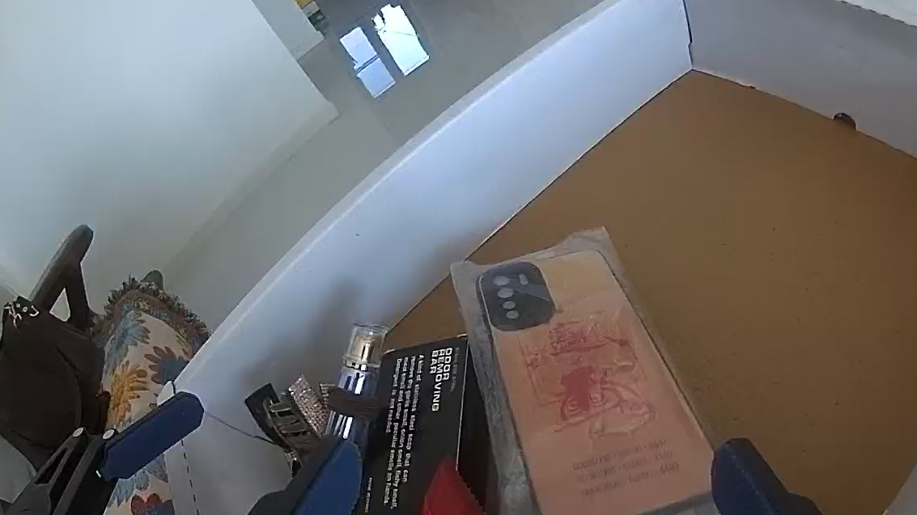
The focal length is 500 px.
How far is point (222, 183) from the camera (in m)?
1.719
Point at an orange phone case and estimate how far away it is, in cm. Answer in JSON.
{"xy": [611, 436], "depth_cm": 21.6}
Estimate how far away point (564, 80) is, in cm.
32.2
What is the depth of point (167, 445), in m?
0.178
